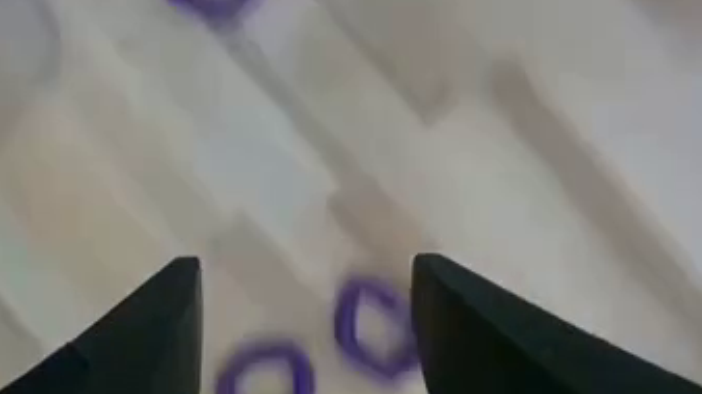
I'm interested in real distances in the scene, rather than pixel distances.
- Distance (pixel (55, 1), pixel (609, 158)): 24.3 centimetres
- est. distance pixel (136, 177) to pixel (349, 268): 10.7 centimetres
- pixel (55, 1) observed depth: 28.0 centimetres
